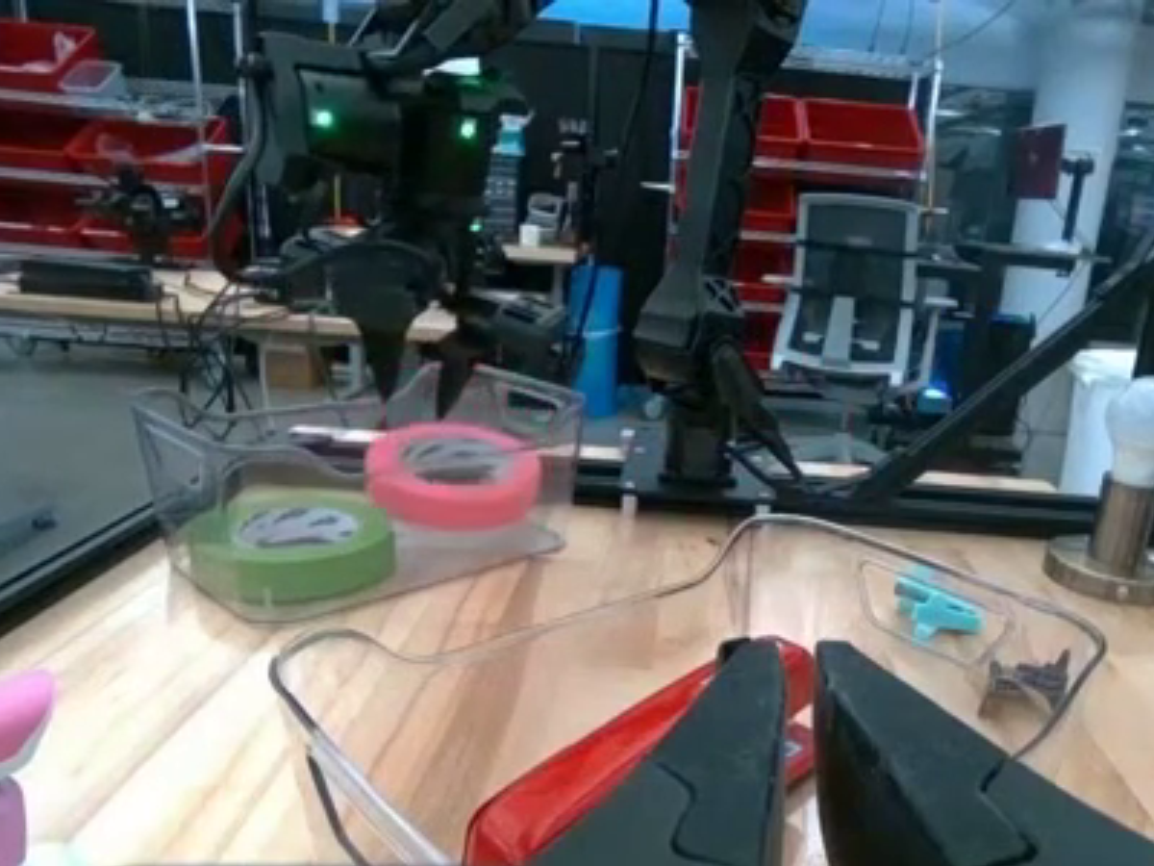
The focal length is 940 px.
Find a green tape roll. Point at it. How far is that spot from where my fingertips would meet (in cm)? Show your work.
Where the fingertips would meet: at (804, 692), depth ≈ 11.0 cm
Green tape roll: at (295, 547), depth ≈ 55.2 cm
Forward = object depth − fingertip depth = 55.2 − 11.0 = 44.2 cm
Right of the fingertips ≈ -26.0 cm
Down from the fingertips ≈ -0.8 cm
Total distance = √(forward² + right² + down²) = √(44.2² + (-26.0)² + (-0.8)²) = 51.3 cm
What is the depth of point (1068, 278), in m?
3.670
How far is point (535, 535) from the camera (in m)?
0.659
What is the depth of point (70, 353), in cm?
459.8
